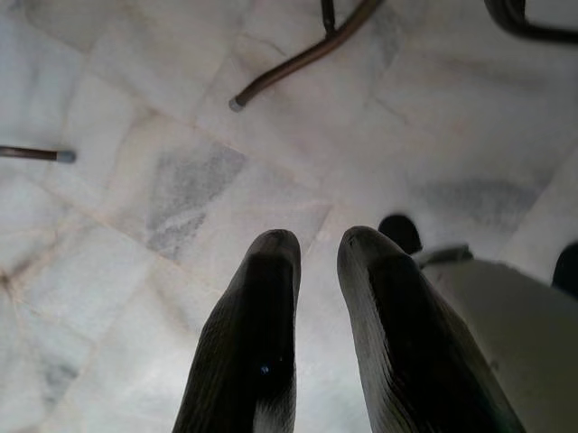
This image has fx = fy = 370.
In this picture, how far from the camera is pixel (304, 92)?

68.8 centimetres

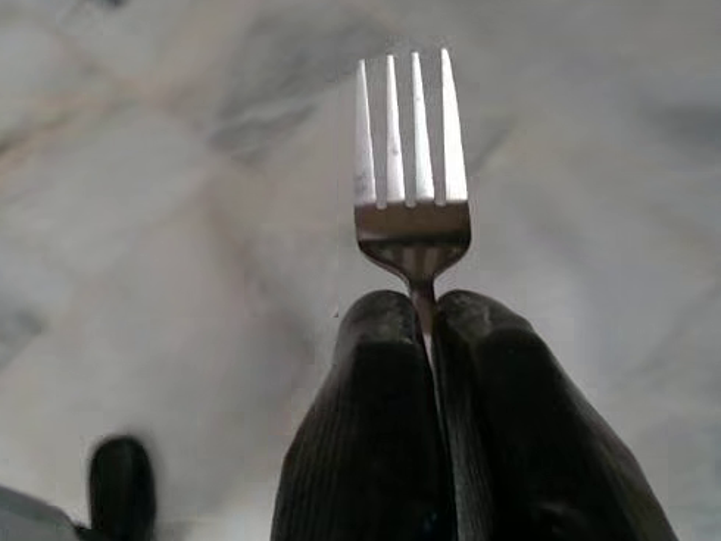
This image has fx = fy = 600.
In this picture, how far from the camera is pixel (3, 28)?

83.9 centimetres

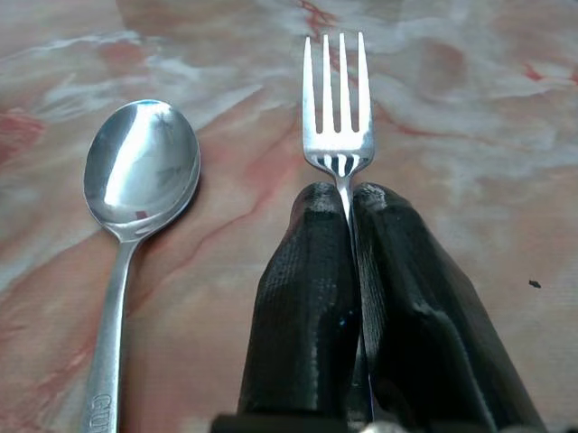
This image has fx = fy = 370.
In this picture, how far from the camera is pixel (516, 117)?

18.4 centimetres

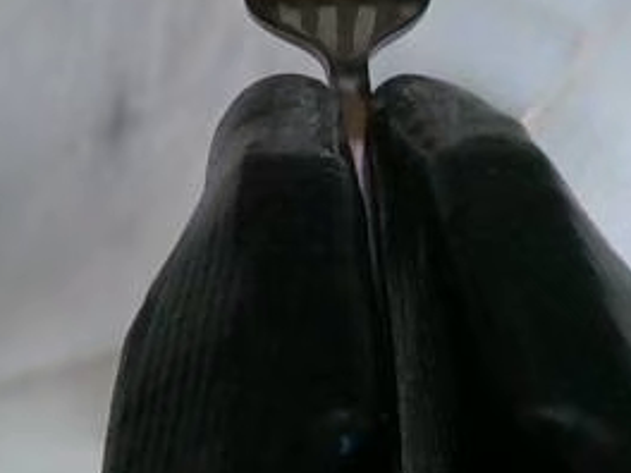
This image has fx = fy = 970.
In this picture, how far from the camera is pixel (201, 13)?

66.6 centimetres

